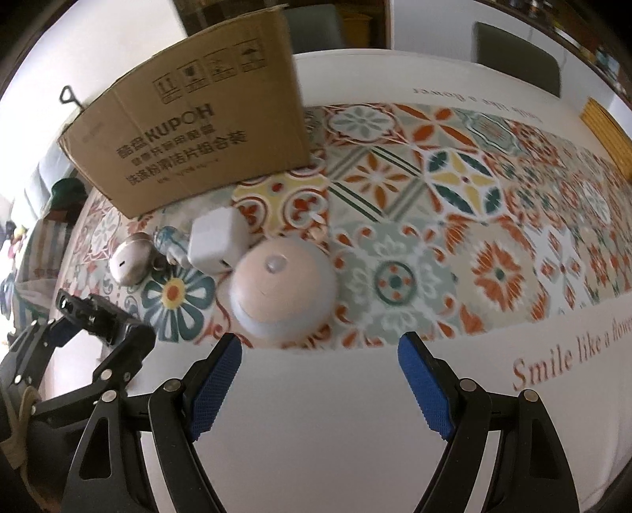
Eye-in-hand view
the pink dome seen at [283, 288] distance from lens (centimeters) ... 14.0
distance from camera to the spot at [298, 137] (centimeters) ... 18.2
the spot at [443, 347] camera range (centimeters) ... 14.5
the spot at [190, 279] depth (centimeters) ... 18.9
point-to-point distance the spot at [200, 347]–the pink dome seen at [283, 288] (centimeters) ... 9.0
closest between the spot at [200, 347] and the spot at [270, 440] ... spot at [270, 440]
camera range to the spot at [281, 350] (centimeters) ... 15.9
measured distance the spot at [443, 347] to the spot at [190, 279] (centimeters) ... 20.5
